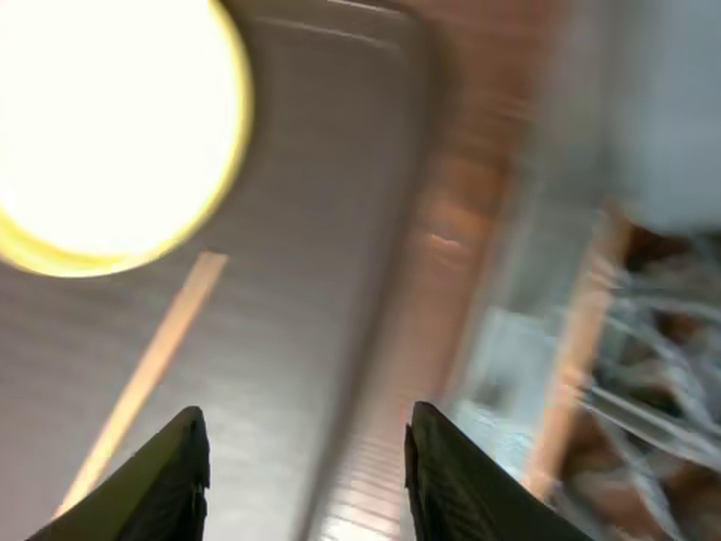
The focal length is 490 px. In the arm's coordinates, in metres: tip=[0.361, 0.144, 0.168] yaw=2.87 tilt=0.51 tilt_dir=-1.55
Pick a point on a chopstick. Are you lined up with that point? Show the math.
Chopstick: pixel (147, 374)
Spot straight below the gripper: (351, 350)
Error right in the image ≈ -0.120 m
Error up in the image ≈ -0.018 m
Image right, in the arm's axes = (cos(yaw), sin(yaw)) = (cos(2.87), sin(2.87)) = (-0.963, 0.268)
Image up, in the arm's axes = (-sin(yaw), cos(yaw)) = (-0.268, -0.963)
Move = error right × image right + error up × image up = -0.120 × (-0.963, 0.268) + (-0.018) × (-0.268, -0.963) = (0.120, -0.015) m
Target = tip + move = (0.361, 0.144) + (0.120, -0.015) = (0.481, 0.129) m
Length of the move = √(0.120² + (-0.015)²) = 0.121 m
Lined up (within 0.02 m)? 0.121 ≥ 0.02, so no
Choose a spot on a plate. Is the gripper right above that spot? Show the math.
Plate: pixel (87, 128)
Spot straight below the gripper: (351, 350)
Error right in the image ≈ -0.158 m
Error up in the image ≈ 0.129 m
Image right, in the arm's axes = (cos(yaw), sin(yaw)) = (cos(2.87), sin(2.87)) = (-0.963, 0.268)
Image up, in the arm's axes = (-sin(yaw), cos(yaw)) = (-0.268, -0.963)
Move = error right × image right + error up × image up = -0.158 × (-0.963, 0.268) + 0.129 × (-0.268, -0.963) = (0.118, -0.167) m
Target = tip + move = (0.361, 0.144) + (0.118, -0.167) = (0.479, -0.023) m
Length of the move = √(0.118² + (-0.167)²) = 0.204 m
Lined up (within 0.02 m)? 0.204 ≥ 0.02, so no
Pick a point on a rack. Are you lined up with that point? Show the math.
Rack: pixel (679, 361)
Spot straight below the gripper: (351, 350)
Error right in the image ≈ 0.157 m
Error up in the image ≈ -0.001 m
Image right, in the arm's axes = (cos(yaw), sin(yaw)) = (cos(2.87), sin(2.87)) = (-0.963, 0.268)
Image up, in the arm's axes = (-sin(yaw), cos(yaw)) = (-0.268, -0.963)
Move = error right × image right + error up × image up = 0.157 × (-0.963, 0.268) + (-0.001) × (-0.268, -0.963) = (-0.151, 0.043) m
Target = tip + move = (0.361, 0.144) + (-0.151, 0.043) = (0.210, 0.187) m
Length of the move = √((-0.151)² + 0.043²) = 0.157 m
Lined up (within 0.02 m)? 0.157 ≥ 0.02, so no
